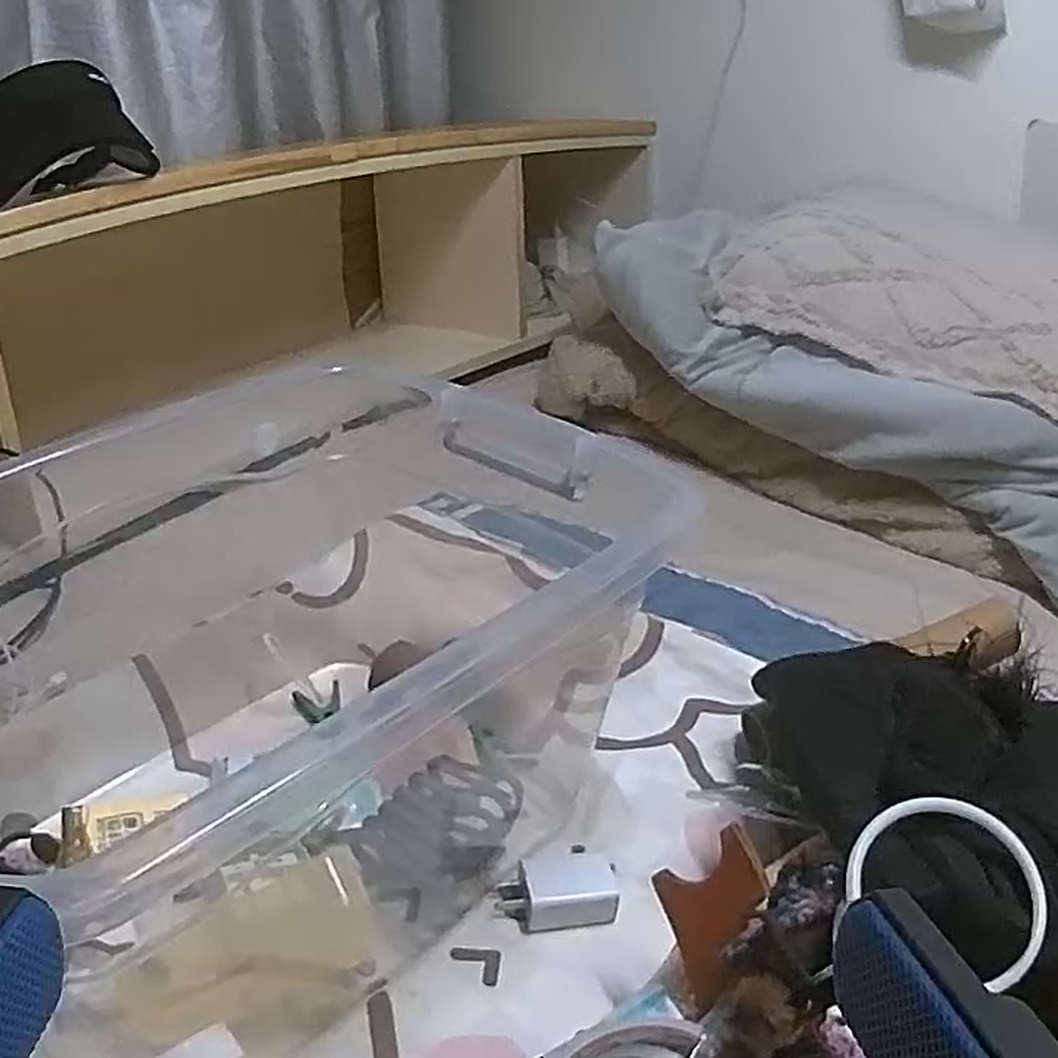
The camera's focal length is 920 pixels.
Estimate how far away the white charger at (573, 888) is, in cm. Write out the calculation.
Real size ≈ 6.1 cm
Opposite edges: (498, 899), (617, 882)
Size in the image = √((617 − 498)² + (899 − 882)²) = 120 px
Distance = focal length × real size / size in the image = 920 × 6.1 / 120 = 46.8 cm
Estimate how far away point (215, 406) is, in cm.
48.6
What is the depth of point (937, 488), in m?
0.74
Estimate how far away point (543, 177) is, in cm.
137.5
